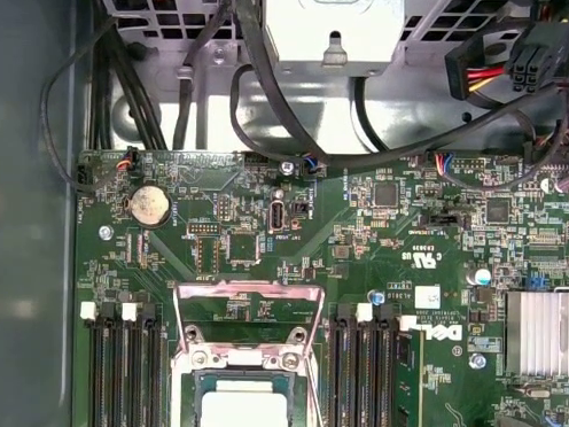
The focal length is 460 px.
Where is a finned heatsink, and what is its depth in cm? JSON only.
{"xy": [550, 331], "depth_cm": 22.3}
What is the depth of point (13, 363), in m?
0.181
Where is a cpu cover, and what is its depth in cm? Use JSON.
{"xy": [215, 290], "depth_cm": 23.2}
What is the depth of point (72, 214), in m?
0.238
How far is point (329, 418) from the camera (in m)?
0.233
